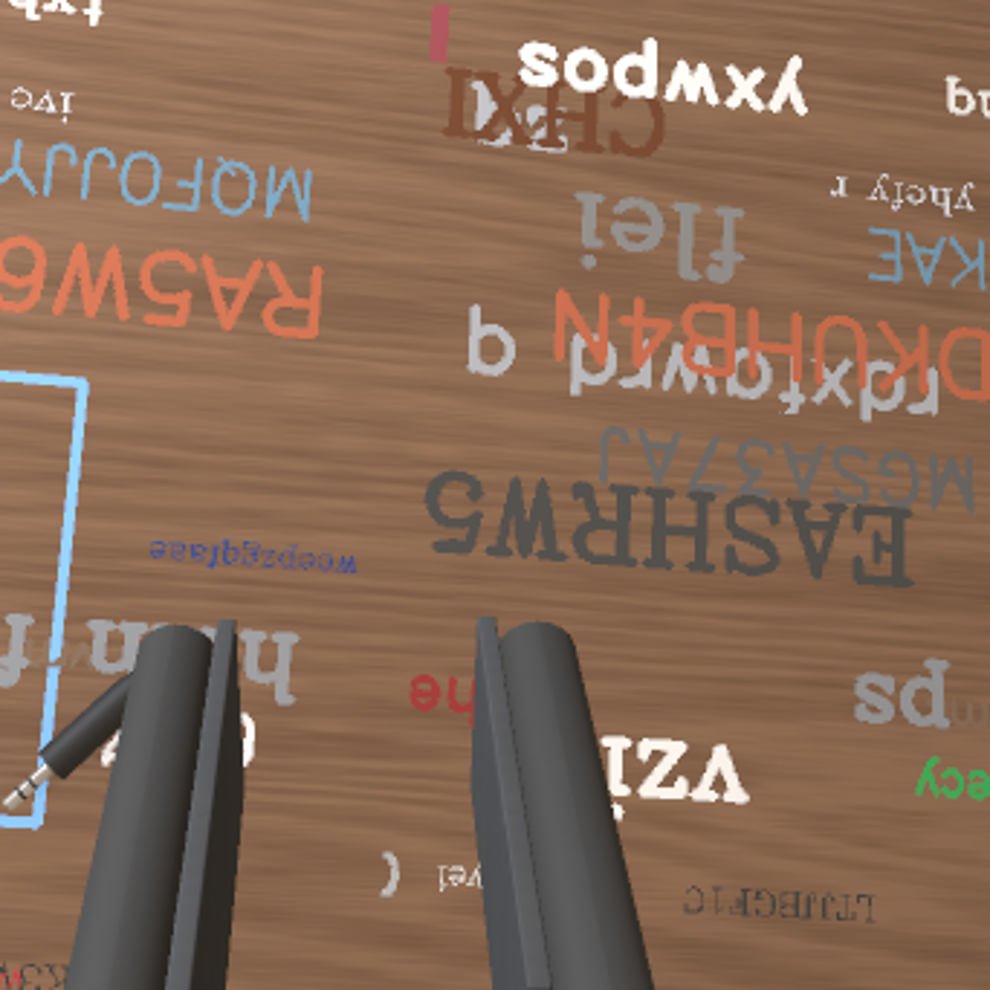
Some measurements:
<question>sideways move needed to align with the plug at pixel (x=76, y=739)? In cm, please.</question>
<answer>6.8 left</answer>
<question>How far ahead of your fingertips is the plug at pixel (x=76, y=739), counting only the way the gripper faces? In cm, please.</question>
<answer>16.6</answer>
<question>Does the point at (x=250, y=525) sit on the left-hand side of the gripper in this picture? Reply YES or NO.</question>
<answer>YES.</answer>
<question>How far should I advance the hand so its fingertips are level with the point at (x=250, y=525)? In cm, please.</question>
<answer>21.1</answer>
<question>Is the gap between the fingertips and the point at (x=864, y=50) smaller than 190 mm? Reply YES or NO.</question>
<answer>NO.</answer>
